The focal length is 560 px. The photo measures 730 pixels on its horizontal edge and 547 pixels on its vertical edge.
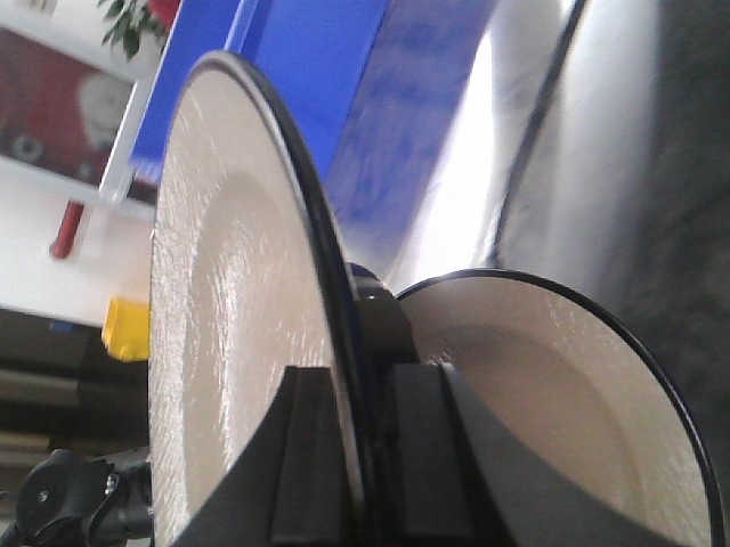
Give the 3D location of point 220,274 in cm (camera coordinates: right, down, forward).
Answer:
(-5.6, 0.7, 22.1)

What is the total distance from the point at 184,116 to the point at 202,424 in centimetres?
12.0

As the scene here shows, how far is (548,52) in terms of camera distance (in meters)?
0.448

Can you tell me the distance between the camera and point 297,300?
0.566 feet

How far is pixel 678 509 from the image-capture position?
223 millimetres

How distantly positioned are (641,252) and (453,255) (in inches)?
6.21

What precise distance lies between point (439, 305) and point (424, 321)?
0.011m

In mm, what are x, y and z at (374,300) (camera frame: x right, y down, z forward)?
(2, 10, 127)

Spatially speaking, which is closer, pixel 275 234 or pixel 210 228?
pixel 275 234

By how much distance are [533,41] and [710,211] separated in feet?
0.727

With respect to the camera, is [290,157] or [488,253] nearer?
[290,157]

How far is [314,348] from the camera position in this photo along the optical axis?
6.10 inches

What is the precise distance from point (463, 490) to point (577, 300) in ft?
0.688

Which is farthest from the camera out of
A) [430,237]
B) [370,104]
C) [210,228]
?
[370,104]

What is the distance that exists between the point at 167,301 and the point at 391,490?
185 millimetres

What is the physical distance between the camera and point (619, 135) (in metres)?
0.367

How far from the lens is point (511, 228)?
41.2 centimetres

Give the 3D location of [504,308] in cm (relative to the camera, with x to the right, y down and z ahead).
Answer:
(7.0, 2.6, 28.4)

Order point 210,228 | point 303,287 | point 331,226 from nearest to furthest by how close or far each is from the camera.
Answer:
point 331,226 → point 303,287 → point 210,228

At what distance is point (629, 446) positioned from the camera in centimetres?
24.8

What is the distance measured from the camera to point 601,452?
0.835ft

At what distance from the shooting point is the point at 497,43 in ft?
1.647

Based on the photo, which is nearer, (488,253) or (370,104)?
(488,253)
